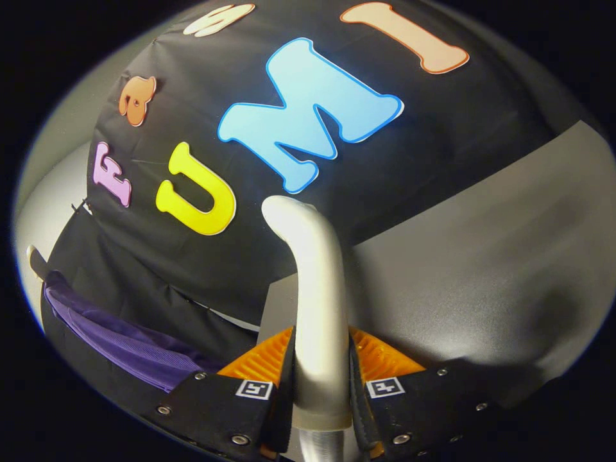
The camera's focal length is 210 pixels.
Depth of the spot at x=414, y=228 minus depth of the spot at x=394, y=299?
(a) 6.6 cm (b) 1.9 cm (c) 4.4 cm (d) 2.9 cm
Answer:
d
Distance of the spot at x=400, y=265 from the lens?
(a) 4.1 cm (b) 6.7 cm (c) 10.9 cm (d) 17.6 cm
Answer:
d
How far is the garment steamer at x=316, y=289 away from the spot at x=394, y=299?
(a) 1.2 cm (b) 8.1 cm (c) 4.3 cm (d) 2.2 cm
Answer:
b
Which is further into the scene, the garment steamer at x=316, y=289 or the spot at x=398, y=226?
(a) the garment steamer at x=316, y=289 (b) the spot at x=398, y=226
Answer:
b
